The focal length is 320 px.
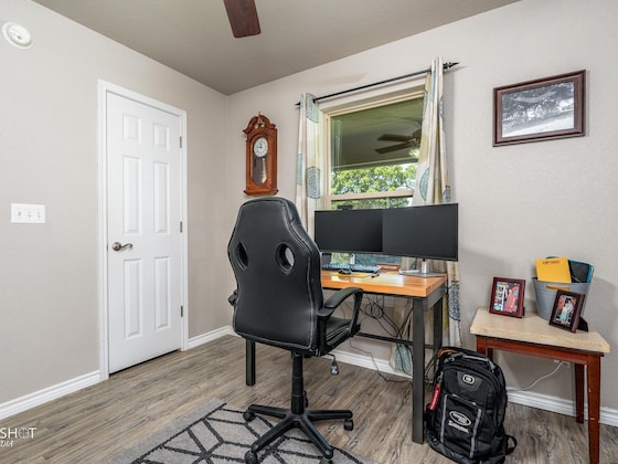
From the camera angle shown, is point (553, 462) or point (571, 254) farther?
point (571, 254)

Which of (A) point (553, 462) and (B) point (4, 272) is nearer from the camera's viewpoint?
(A) point (553, 462)

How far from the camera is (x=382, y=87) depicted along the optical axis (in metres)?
2.56

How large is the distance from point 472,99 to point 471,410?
192 centimetres

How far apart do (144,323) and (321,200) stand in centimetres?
184

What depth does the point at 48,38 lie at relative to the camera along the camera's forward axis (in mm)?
2039

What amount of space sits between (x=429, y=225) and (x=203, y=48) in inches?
87.9

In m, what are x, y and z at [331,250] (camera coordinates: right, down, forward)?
(0.18, 0.15, 2.58)

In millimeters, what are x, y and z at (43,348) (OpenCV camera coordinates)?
(-1734, 760, 2020)

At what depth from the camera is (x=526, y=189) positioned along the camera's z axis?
2.07 m

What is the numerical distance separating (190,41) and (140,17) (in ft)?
1.24

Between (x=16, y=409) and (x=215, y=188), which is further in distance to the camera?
(x=215, y=188)

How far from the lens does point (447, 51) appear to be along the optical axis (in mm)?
2305

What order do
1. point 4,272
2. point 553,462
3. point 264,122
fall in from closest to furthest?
point 553,462 < point 4,272 < point 264,122

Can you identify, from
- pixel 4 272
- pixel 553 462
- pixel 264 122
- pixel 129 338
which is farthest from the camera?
pixel 264 122

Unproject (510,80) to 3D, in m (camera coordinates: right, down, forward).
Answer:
(1.31, -0.99, 2.11)

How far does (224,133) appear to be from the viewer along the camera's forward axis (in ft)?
11.3

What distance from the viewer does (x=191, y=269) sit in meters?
3.06

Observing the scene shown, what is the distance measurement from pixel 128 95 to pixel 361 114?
1931 millimetres

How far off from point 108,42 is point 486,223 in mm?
3078

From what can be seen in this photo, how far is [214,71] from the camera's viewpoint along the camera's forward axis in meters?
2.91

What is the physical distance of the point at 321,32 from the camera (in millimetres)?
2356

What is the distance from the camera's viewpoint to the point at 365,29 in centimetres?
233
